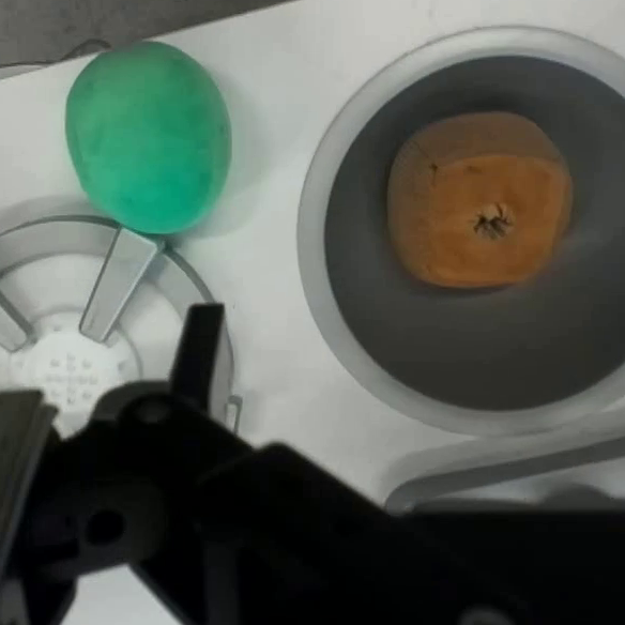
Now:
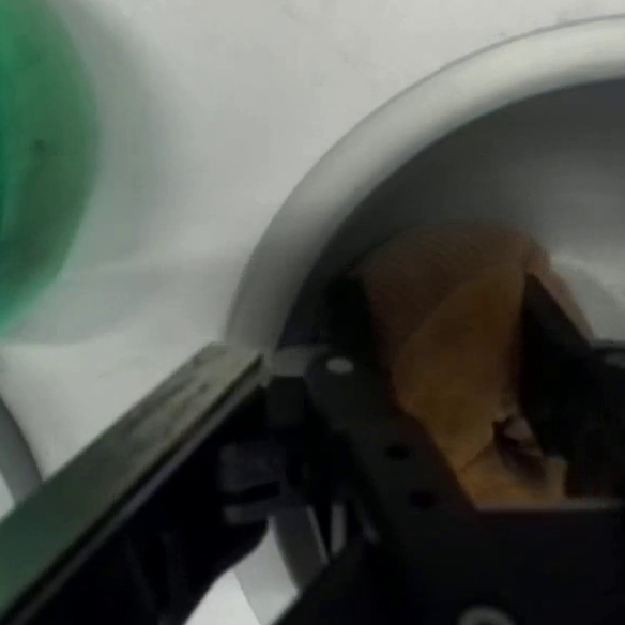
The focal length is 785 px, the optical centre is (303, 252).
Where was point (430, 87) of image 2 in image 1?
[375, 82]
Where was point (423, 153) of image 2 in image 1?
[377, 114]
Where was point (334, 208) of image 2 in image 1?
[340, 146]
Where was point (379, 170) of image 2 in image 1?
[358, 125]
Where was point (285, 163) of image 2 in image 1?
[314, 129]
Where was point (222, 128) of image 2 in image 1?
[282, 118]
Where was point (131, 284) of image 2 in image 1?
[249, 199]
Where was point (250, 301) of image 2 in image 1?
[308, 197]
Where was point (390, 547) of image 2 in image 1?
on the gripper
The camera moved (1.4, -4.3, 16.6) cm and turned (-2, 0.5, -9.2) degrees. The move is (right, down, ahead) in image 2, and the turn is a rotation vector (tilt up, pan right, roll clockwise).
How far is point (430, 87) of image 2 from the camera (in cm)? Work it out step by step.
In image 1: (375, 82)
Lens distortion: small
With the camera's turn undone = (375, 82) rotated by (2, -0.5, 9.2) degrees = (397, 67)
Shift in x = 397 - 430 = -33 px
Pixels from centre = 397 - 303 = 94 px
Depth = (focal length · move right - pixels from centre · move ahead) / shift = (785 · 1.4 - 94 · 16.6) / (-33) = (1099 - 1560.4) / (-33) = -461.4 / (-33) = 14.0 cm
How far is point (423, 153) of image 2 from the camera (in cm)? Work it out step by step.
In image 1: (377, 114)
Lens distortion: small
With the camera's turn undone = (377, 114) rotated by (2, -0.5, 9.2) degrees = (394, 99)
Shift in y = 99 - 153 = -54 px
Pixels from centre = 99 - 252 = -153 px
Depth = (focal length · move down - pixels from centre · move ahead) / shift = (785 · (-4.3) - (-153) · 16.6) / (-54) = (-3375.5 - (-2539.8)) / (-54) = -835.7 / (-54) = 15.5 cm
